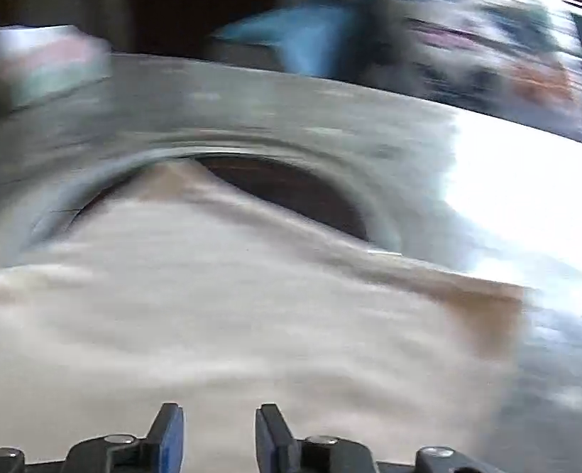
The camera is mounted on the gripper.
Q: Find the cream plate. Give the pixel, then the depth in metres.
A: I can't answer that: there isn't a cream plate in the photo.
Q: Give the depth of point [15, 393] relative to the camera. Tell me briefly.
A: The camera is separated from point [15, 393] by 0.218 metres.
Q: Of point [570, 11] and point [549, 140], is the latter farther from the camera? Answer yes or no.
A: No
